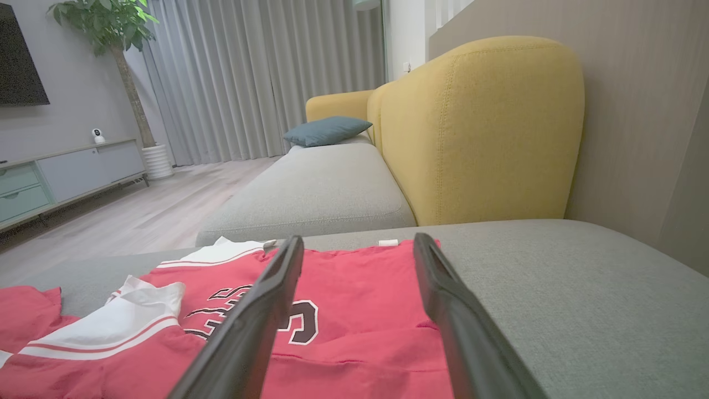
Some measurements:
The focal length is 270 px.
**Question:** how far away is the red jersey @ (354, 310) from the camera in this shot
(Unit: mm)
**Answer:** Estimated at 274 millimetres.

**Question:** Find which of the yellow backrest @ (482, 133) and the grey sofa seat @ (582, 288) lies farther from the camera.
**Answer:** I'd go with the yellow backrest.

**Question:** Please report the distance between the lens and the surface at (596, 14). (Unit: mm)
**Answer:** The surface at (596, 14) sits about 479 millimetres away.

